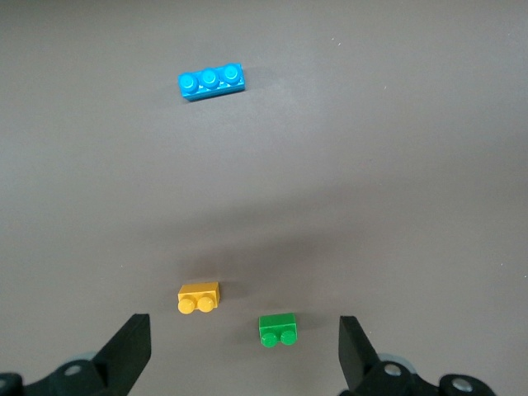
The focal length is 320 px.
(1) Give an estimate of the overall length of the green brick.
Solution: That's around 63mm.
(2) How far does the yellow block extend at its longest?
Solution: My estimate is 66mm.
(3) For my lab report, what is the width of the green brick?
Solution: Around 45mm across.
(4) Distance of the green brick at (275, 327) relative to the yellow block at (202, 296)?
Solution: roughly 136mm
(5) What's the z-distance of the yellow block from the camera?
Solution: Somewhere near 521mm.
